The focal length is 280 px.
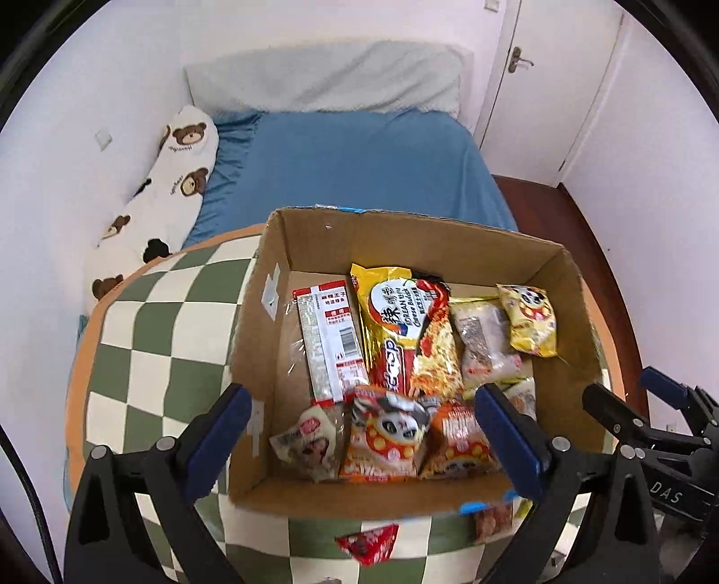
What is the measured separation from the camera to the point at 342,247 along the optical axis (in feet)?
0.95

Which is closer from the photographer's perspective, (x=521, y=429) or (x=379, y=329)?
(x=521, y=429)

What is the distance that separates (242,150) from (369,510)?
1365 mm

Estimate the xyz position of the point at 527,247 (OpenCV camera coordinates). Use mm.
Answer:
(193, -67, 276)

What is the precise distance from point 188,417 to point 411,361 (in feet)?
0.83

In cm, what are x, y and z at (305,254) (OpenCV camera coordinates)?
(-6.3, -5.7, 29.9)

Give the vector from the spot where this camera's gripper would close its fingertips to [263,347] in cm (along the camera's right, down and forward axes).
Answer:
(-9.0, 0.4, 10.8)

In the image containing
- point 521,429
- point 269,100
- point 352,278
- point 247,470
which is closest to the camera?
point 521,429

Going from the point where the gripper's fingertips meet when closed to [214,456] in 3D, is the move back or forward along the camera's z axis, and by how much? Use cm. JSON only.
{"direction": "back", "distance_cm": 6.1}

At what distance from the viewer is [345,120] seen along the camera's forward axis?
1167mm

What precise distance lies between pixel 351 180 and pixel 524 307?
865 mm

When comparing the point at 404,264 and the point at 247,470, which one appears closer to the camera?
the point at 247,470

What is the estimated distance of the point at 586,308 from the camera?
236 millimetres

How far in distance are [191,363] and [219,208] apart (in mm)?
833

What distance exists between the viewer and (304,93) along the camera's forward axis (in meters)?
1.15

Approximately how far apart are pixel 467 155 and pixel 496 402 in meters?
1.27

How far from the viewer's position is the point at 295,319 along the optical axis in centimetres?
30.4

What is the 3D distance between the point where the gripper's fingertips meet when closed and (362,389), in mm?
108

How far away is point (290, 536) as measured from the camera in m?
0.21

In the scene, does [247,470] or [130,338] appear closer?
[247,470]

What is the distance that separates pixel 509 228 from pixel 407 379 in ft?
2.79

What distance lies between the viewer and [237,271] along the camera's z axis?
0.34 m

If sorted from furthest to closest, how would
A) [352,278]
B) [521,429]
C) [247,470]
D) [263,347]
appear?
[352,278] > [263,347] > [247,470] > [521,429]

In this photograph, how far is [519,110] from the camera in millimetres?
1244

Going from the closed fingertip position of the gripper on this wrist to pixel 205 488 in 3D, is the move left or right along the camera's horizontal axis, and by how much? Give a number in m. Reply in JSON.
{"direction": "left", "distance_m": 0.048}

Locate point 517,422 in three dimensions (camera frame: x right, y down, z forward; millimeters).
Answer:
(53, 40, 76)

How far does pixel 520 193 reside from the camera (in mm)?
1673
